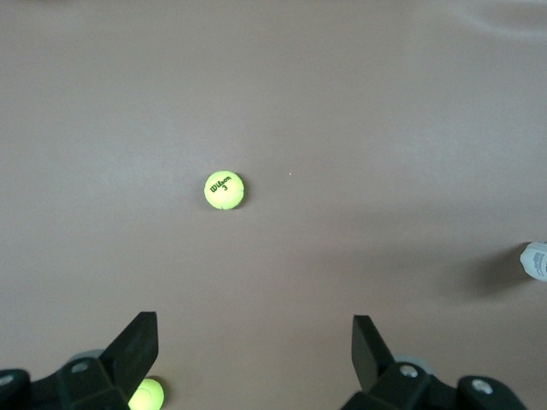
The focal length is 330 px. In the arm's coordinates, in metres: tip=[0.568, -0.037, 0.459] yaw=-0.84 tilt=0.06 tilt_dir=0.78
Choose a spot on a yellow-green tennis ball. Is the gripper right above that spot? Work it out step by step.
Yellow-green tennis ball: at (223, 185)
Where the gripper would land: (272, 235)
Error right in the picture ≈ -0.079 m
Error up in the picture ≈ 0.093 m
Picture right, in the arm's axes = (cos(yaw), sin(yaw)) = (cos(-0.84), sin(-0.84)) = (0.667, -0.745)
Picture up, in the arm's axes = (-sin(yaw), cos(yaw)) = (0.745, 0.667)
Move = error right × picture right + error up × picture up = -0.079 × (0.667, -0.745) + 0.093 × (0.745, 0.667) = (0.017, 0.121) m
New position = tip + move = (0.568, -0.037) + (0.017, 0.121) = (0.585, 0.084) m
Length of the move = √(0.017² + 0.121²) = 0.122 m
Lined up (within 0.02 m)? 0.122 ≥ 0.02, so no
